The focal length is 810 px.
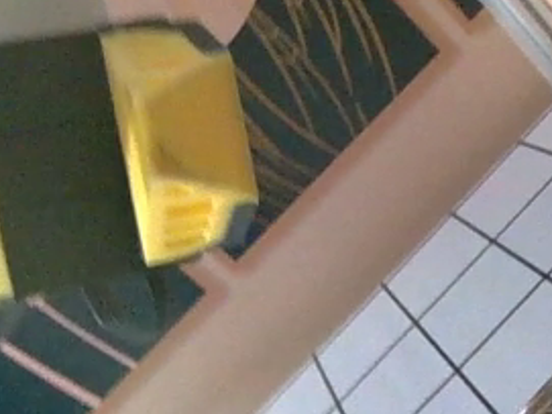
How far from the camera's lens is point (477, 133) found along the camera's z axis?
2.821ft

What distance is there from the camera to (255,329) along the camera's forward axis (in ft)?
2.864

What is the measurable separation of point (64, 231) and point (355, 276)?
0.677m

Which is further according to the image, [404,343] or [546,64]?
[546,64]

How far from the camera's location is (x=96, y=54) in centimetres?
21.9

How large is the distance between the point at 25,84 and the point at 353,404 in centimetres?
54.1

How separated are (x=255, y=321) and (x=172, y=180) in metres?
0.726

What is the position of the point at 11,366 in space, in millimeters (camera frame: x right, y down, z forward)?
(-266, 160, 838)

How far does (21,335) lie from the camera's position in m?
0.831

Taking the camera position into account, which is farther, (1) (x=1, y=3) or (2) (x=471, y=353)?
(2) (x=471, y=353)

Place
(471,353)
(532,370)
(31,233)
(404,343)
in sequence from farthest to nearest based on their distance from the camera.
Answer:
(404,343)
(471,353)
(532,370)
(31,233)

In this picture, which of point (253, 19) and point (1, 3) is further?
point (253, 19)

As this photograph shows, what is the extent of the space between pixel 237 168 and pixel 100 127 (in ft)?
0.206

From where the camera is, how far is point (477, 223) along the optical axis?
751mm

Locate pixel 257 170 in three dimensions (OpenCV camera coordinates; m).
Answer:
(-0.018, -0.038, 0.833)

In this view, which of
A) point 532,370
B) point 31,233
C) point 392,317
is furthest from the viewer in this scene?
point 392,317

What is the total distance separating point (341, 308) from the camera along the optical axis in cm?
85.2

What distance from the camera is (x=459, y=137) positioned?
2.814 ft

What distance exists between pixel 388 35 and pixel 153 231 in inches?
27.01

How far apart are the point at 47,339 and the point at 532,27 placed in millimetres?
592

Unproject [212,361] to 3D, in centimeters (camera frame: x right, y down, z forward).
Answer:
(-6.6, 16.5, 87.3)

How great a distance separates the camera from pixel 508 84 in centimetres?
85.1

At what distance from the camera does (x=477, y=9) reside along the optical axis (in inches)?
32.58
